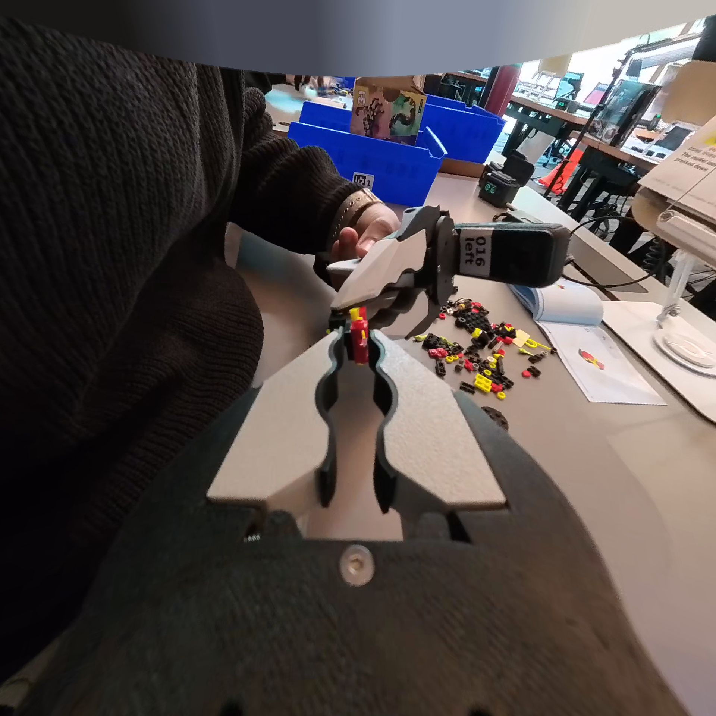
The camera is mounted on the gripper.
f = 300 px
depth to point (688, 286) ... 1.83 m
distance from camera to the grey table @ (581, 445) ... 0.28 m
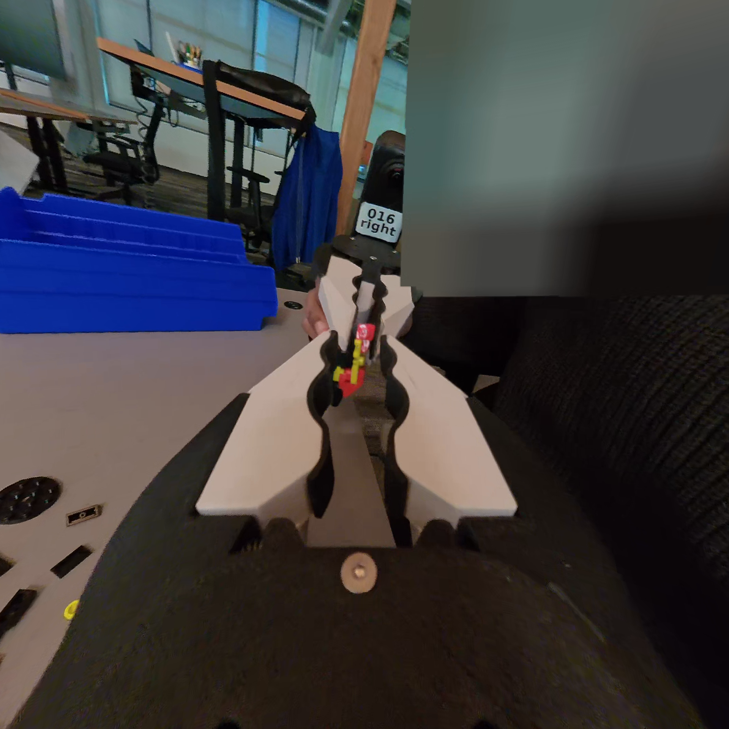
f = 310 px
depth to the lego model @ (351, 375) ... 0.16 m
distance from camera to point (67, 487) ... 0.21 m
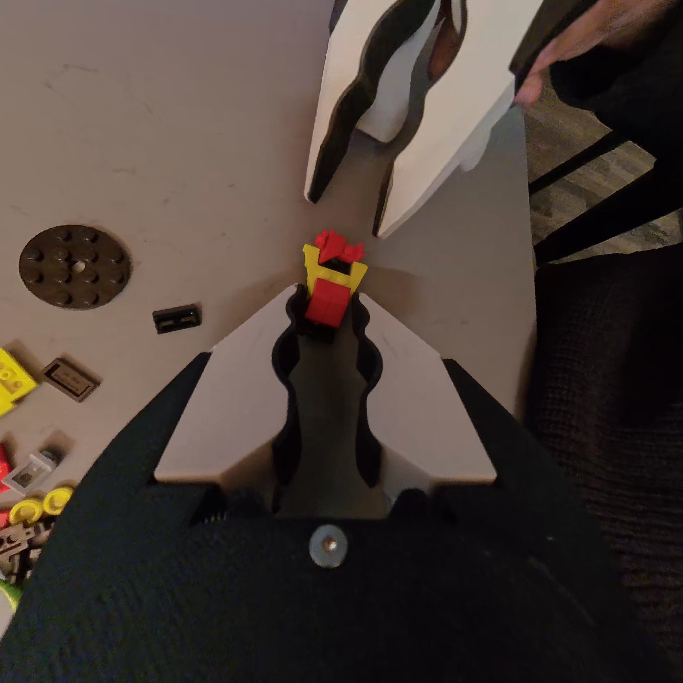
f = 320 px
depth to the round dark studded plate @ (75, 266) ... 0.12 m
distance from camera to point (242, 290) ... 0.14 m
